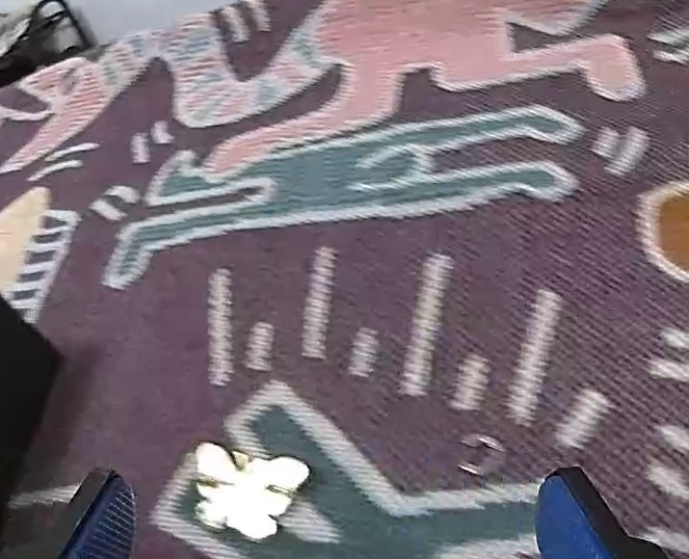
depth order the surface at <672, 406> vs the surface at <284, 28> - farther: the surface at <284, 28>
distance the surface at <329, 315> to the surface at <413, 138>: 11 centimeters
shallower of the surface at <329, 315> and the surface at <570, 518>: the surface at <570, 518>
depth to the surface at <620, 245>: 23 centimeters
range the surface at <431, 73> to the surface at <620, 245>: 16 centimeters
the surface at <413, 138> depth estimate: 31 centimeters
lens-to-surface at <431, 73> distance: 34 centimeters
